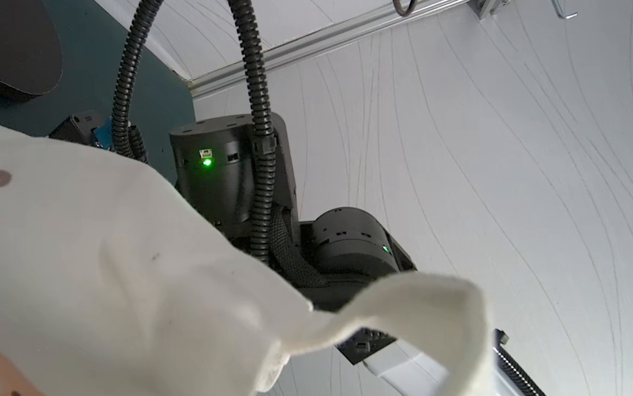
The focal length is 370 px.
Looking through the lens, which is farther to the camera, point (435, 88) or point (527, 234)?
point (435, 88)

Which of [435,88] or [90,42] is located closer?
[90,42]

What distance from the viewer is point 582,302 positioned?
0.672m

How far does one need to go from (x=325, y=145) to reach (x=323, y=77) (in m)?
0.131

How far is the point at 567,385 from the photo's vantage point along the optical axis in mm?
656

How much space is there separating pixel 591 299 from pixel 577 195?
0.499ft

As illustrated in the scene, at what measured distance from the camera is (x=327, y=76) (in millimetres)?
773

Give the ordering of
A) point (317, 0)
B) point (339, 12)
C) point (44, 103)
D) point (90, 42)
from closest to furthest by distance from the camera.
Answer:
point (44, 103) < point (90, 42) < point (317, 0) < point (339, 12)

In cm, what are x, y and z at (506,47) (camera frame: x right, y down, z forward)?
(31.1, -23.9, 74.2)

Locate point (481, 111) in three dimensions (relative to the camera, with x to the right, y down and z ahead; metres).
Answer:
(0.273, -0.137, 0.730)

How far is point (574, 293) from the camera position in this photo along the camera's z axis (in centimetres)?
67.4

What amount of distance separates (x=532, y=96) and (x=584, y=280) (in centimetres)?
28.8

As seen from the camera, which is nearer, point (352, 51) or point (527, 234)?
point (527, 234)

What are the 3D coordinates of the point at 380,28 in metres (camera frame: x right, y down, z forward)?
(0.109, -0.297, 0.757)

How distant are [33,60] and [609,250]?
0.812 metres

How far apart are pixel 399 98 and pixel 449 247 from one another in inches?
10.57

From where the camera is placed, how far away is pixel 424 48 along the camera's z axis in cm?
75.9

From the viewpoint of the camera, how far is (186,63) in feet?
2.282

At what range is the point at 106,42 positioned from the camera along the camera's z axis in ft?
1.444

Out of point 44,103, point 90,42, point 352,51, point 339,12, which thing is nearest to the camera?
point 44,103

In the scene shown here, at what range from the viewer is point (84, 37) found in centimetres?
39.2

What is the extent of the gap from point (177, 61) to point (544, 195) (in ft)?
2.194

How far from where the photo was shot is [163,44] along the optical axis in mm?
617
